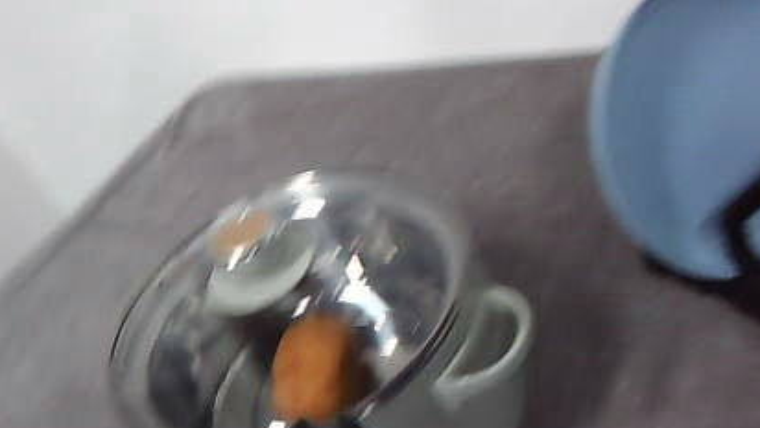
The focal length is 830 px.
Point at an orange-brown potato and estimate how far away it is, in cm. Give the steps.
Location: (320, 377)
Endpoints: (273, 368), (360, 368)
Span in pixels = 360 − 273 = 87 px
Actual span ≈ 5.5 cm
Depth = focal length × actual span ÷ span in pixels = 830 × 5.5 ÷ 87 = 52.5 cm
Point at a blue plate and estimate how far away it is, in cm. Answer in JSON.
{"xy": [731, 63], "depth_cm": 53.4}
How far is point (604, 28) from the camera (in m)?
0.817
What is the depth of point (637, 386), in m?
0.523
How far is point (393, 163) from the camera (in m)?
0.823
